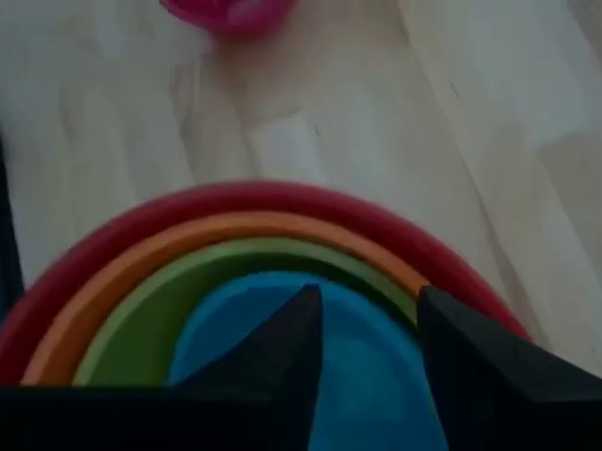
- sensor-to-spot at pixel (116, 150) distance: 33 centimetres
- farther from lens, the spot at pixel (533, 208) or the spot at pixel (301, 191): the spot at pixel (533, 208)
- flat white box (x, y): no flat white box in view
